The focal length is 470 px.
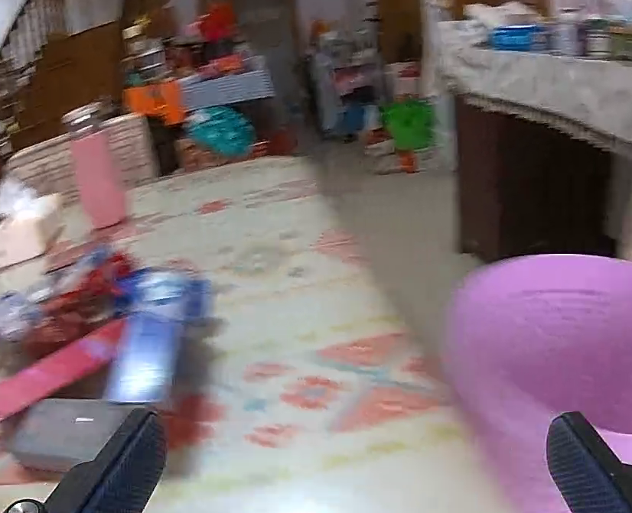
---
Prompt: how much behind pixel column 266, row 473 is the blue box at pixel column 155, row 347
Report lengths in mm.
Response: 38 mm

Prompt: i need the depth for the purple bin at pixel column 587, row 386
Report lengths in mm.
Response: 363 mm

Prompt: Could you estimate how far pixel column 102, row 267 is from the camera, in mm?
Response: 411 mm

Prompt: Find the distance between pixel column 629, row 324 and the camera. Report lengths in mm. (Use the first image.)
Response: 326 mm

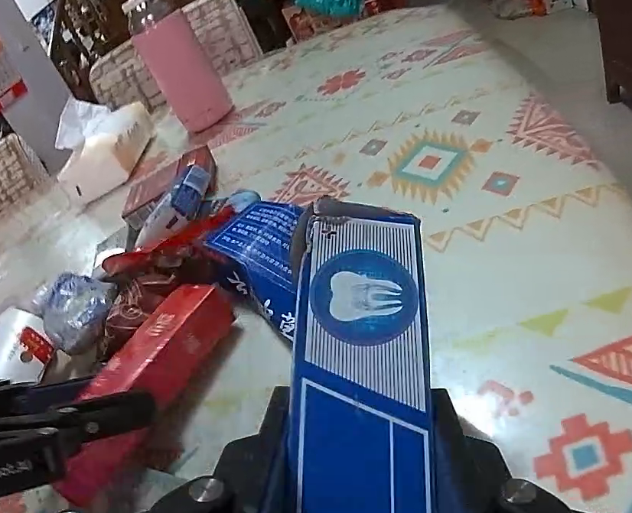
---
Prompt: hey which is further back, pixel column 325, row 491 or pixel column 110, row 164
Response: Pixel column 110, row 164

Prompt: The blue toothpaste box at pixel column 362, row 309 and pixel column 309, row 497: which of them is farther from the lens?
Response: The blue toothpaste box at pixel column 362, row 309

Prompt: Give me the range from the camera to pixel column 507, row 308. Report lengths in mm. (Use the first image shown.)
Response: 349 mm

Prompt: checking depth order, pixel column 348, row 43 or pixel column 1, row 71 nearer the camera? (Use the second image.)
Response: Pixel column 348, row 43

